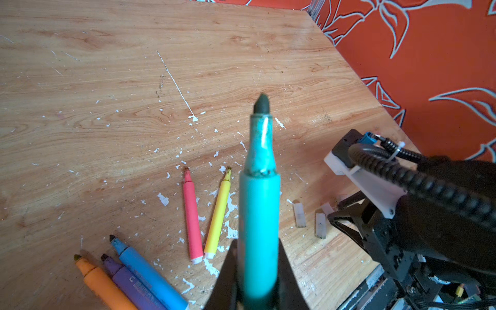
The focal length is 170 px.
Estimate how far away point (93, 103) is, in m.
0.278
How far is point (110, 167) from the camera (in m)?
0.245
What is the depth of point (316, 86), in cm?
47.4
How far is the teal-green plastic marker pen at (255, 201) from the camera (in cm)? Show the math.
Physical size ≈ 1.4 cm
Edges: (239, 201), (279, 202)
Size in the image = √((279 − 239)² + (202 − 201)²) = 40 px
Distance = focal length × physical size / size in the image = 170 × 1.4 / 40 = 5.9 cm
